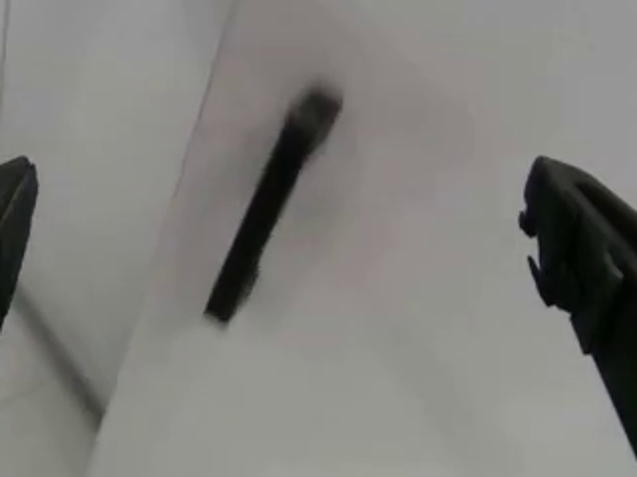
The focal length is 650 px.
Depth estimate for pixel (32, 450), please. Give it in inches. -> 28.9 inches from the camera.
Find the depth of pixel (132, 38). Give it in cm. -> 49.6 centimeters, roughly.
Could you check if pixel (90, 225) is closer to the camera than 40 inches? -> Yes
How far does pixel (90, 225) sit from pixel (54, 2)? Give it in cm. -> About 22.3 centimeters apart.
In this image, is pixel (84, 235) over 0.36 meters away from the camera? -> Yes
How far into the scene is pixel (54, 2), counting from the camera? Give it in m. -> I'd say 0.563 meters.
